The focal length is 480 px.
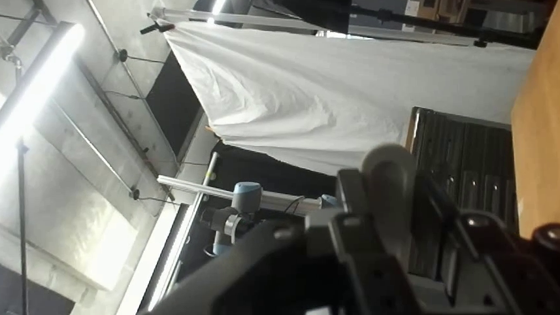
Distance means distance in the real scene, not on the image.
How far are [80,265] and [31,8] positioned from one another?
2.141 m

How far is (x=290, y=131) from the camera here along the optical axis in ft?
9.058

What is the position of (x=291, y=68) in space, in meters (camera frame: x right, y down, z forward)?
(0.053, -0.417, 2.247)

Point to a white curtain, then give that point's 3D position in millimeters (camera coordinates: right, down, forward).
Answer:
(302, 98), at (117, -301, 2427)

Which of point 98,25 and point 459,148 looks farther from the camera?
point 98,25

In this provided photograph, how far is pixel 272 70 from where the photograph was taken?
2.311 metres

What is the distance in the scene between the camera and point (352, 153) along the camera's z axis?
275.3 centimetres

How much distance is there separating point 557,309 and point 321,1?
1.505 meters

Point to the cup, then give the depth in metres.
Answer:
(390, 189), 0.163 metres

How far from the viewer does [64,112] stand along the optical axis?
142.47 inches

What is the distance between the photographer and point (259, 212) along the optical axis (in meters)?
2.252

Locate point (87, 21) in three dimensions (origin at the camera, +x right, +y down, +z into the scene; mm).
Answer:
(-1400, -993, 3545)

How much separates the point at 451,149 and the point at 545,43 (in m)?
1.050

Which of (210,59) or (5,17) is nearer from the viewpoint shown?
(210,59)

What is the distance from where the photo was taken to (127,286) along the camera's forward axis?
4778 mm

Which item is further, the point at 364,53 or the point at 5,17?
the point at 5,17

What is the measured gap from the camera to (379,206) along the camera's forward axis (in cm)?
16.4

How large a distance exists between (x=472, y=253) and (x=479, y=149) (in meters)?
1.786

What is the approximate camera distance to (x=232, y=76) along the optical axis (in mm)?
2478
